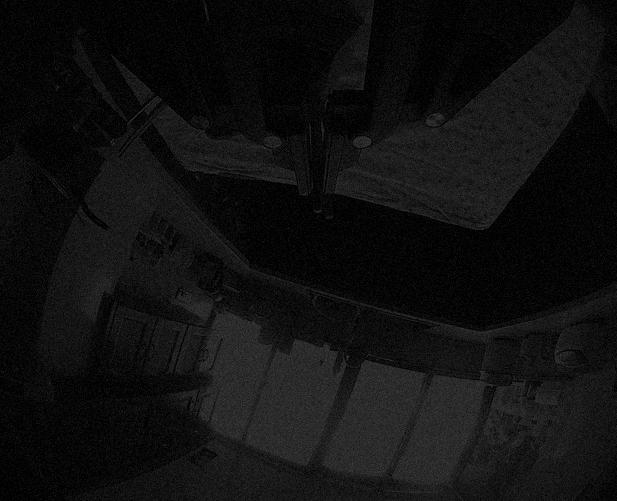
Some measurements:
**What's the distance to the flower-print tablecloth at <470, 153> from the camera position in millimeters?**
282

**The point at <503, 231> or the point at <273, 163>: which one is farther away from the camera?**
point at <503, 231>

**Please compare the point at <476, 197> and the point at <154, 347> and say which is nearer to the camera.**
point at <476, 197>

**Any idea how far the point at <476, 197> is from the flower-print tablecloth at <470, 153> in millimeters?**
104

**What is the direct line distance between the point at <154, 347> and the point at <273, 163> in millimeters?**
1167

